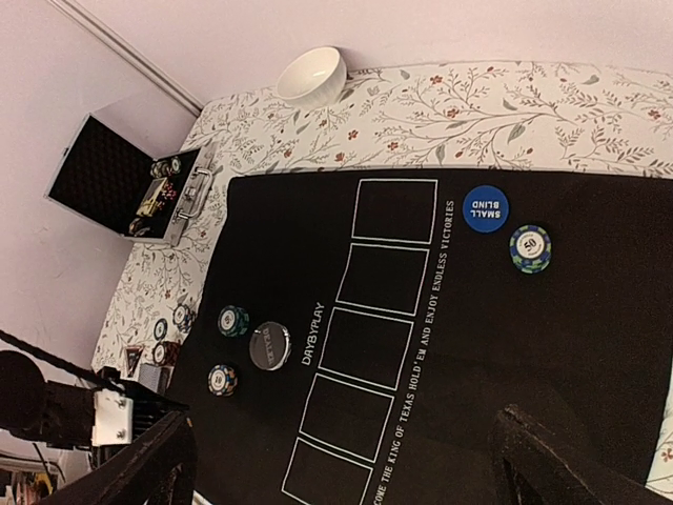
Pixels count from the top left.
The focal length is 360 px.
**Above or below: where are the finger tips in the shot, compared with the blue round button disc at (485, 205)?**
below

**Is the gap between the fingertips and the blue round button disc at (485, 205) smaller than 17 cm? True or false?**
false

